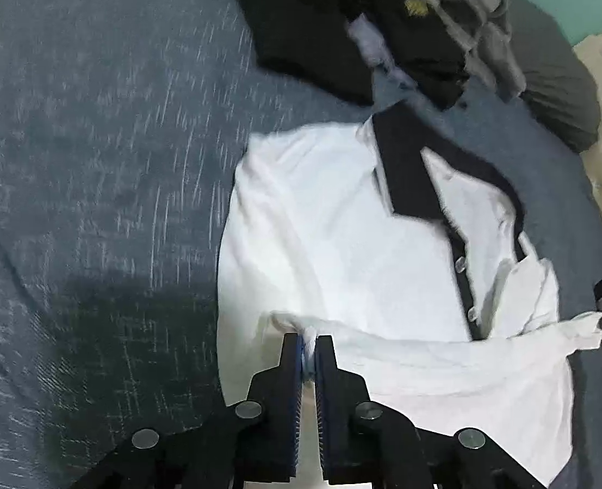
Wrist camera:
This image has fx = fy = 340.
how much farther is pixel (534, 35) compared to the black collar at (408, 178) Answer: About 305 millimetres
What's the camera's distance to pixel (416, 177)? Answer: About 248 millimetres
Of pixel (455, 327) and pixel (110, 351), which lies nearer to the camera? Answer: Pixel (110, 351)
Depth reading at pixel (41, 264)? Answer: About 113 millimetres
